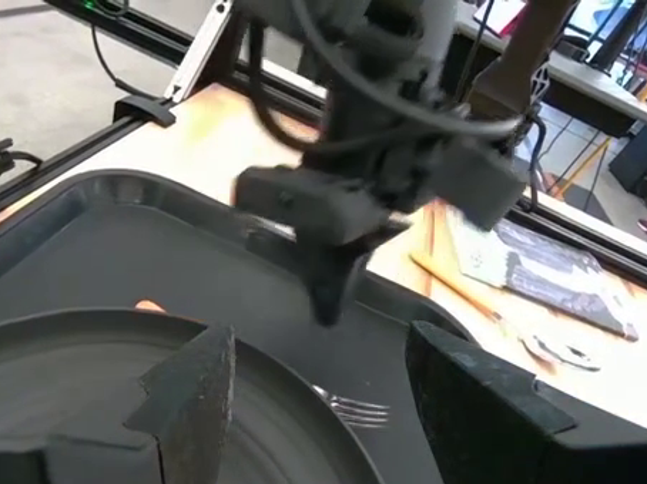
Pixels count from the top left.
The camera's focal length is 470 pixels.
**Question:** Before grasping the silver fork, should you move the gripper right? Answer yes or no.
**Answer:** Yes.

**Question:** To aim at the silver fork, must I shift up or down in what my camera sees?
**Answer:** Down.

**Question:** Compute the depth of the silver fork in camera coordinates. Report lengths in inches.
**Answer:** 11.9 inches.

